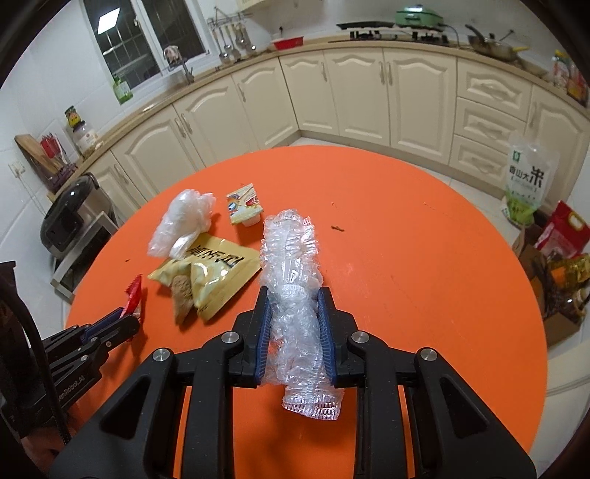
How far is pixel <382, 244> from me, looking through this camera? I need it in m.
0.17 m
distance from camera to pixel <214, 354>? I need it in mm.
68 mm
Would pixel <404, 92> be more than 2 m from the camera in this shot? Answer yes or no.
no
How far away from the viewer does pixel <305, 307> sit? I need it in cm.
11 cm
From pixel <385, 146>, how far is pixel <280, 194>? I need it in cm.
136 cm
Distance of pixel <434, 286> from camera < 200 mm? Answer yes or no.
yes
